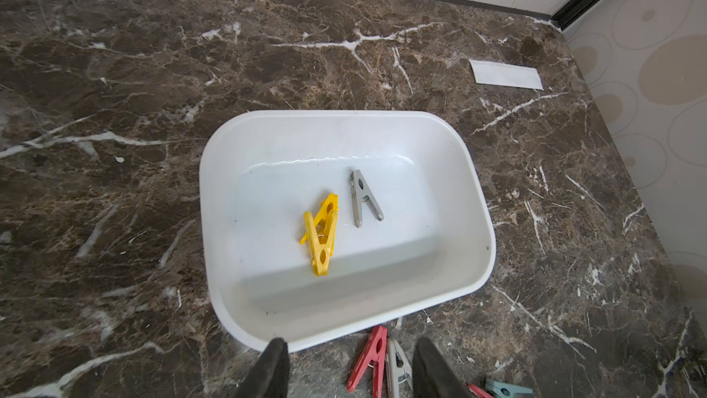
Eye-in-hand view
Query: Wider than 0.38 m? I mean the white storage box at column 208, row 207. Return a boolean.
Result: False
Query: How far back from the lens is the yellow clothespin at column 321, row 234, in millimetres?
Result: The depth is 256 mm.
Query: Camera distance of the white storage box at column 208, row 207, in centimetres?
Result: Its depth is about 18.3 cm.
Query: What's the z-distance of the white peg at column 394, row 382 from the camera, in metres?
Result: The camera is 0.243 m from the white peg at column 394, row 382.
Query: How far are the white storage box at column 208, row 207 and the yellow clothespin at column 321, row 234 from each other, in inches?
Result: Estimated: 4.0 in.
